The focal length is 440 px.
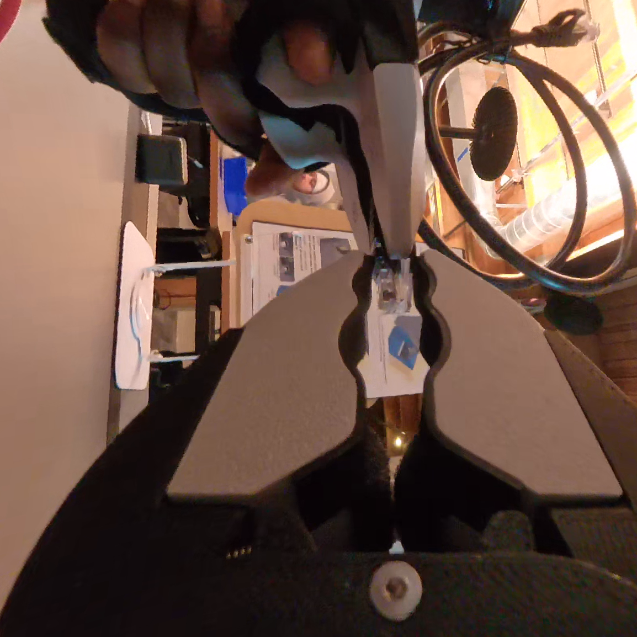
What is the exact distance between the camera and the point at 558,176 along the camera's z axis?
3.435 metres

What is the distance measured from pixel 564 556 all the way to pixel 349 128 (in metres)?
0.139

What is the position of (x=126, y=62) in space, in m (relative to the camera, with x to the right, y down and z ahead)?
(-0.062, -0.086, 0.155)

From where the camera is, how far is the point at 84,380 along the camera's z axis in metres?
0.524

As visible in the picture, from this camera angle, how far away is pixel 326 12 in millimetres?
127

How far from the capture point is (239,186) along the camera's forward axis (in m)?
2.241

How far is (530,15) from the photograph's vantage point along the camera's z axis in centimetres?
370.5

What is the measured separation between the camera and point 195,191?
2048 mm

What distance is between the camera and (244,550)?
2.66 inches

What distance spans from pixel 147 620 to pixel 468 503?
4.5cm

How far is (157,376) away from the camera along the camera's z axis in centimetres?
198.6

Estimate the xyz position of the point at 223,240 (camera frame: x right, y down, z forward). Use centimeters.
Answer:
(-38.2, -34.4, 196.6)

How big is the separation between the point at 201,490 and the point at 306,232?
2.279 feet

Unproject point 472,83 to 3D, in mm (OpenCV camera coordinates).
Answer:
(1408, -2166, 3730)

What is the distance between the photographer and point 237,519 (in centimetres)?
6.6
